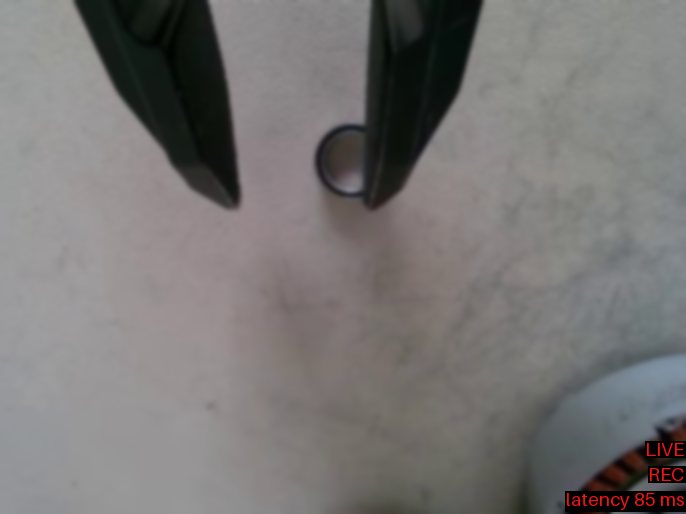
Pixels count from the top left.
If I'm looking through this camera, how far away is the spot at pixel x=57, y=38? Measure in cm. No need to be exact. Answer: 13
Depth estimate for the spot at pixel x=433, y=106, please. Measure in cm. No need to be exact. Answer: 7
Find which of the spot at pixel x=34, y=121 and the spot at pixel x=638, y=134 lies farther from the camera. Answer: spot at pixel x=34, y=121
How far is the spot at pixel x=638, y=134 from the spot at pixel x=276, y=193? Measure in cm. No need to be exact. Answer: 11
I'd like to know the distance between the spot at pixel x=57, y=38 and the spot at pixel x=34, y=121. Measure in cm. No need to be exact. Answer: 3
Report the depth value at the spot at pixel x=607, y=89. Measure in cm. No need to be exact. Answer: 12
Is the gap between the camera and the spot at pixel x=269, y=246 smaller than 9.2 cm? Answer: No
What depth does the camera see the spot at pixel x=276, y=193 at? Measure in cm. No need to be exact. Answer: 14
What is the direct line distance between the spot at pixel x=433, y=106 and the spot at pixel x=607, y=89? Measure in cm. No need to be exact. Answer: 8
